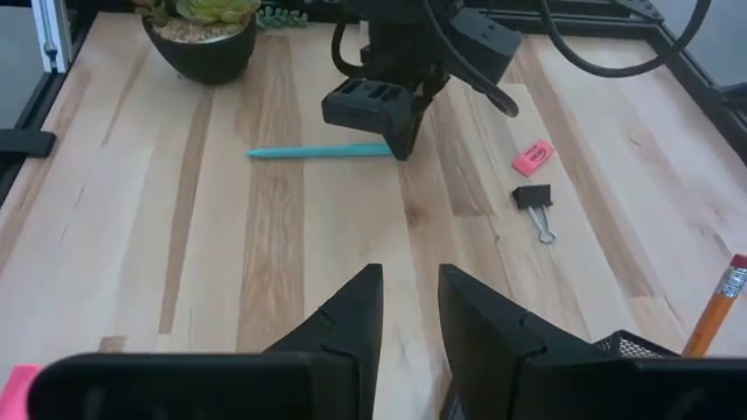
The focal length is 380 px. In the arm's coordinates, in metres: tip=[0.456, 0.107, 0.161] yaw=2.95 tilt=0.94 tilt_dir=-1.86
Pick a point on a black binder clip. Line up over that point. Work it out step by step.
Black binder clip: at (532, 200)
Going straight down, the gripper lands at: (358, 381)
Error right in the picture ≈ 0.157 m
Error up in the picture ≈ 0.157 m
Picture right, in the arm's axes = (cos(yaw), sin(yaw)) = (cos(2.95), sin(2.95)) = (-0.982, 0.190)
Picture up, in the arm's axes = (-sin(yaw), cos(yaw)) = (-0.190, -0.982)
Move = error right × picture right + error up × picture up = 0.157 × (-0.982, 0.190) + 0.157 × (-0.190, -0.982) = (-0.184, -0.124) m
New position = tip + move = (0.456, 0.107) + (-0.184, -0.124) = (0.272, -0.017) m
Length of the move = √((-0.184)² + (-0.124)²) = 0.222 m
Lined up before the move (within 0.02 m)? 0.222 ≥ 0.02, so no
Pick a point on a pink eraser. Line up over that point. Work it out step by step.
Pink eraser: at (538, 153)
Going straight down, the gripper lands at: (358, 381)
Error right in the picture ≈ 0.179 m
Error up in the picture ≈ 0.218 m
Picture right, in the arm's axes = (cos(yaw), sin(yaw)) = (cos(2.95), sin(2.95)) = (-0.982, 0.190)
Picture up, in the arm's axes = (-sin(yaw), cos(yaw)) = (-0.190, -0.982)
Move = error right × picture right + error up × picture up = 0.179 × (-0.982, 0.190) + 0.218 × (-0.190, -0.982) = (-0.217, -0.180) m
New position = tip + move = (0.456, 0.107) + (-0.217, -0.180) = (0.239, -0.073) m
Length of the move = √((-0.217)² + (-0.180)²) = 0.282 m
Lined up before the move (within 0.02 m)? 0.282 ≥ 0.02, so no
